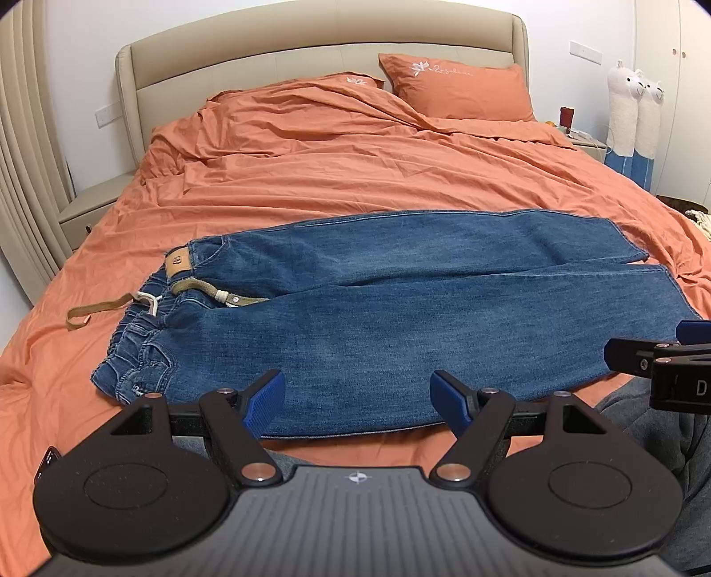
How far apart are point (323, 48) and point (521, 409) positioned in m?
1.49

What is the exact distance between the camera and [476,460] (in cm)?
6.3

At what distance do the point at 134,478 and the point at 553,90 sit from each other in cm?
218.3

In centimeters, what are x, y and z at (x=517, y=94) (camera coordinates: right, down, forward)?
(71.2, -89.1, 114.2)

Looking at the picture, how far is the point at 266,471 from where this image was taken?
6.0 cm

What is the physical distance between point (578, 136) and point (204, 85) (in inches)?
75.93

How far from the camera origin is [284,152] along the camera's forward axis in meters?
0.91

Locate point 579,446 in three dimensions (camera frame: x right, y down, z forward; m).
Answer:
(0.052, 0.036, 0.059)

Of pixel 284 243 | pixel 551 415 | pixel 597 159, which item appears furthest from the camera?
pixel 597 159

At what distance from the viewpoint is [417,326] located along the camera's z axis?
39.8 centimetres

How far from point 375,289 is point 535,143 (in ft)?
3.38

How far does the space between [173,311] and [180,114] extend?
1.16m

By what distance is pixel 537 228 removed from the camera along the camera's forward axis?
1.831ft

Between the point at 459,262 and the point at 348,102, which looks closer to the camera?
the point at 459,262

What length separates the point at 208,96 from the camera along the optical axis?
1.08m

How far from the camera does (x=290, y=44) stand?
1.06m

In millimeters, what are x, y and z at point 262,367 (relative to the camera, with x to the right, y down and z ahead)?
(-104, 80, 351)

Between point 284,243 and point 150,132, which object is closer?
point 284,243

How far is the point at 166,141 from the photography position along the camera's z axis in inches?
37.11

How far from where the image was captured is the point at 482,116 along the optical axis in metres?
1.11

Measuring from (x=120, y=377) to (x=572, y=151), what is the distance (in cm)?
142.6

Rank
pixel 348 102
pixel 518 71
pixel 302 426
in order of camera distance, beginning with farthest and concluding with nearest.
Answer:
pixel 518 71, pixel 348 102, pixel 302 426

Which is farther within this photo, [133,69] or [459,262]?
[133,69]
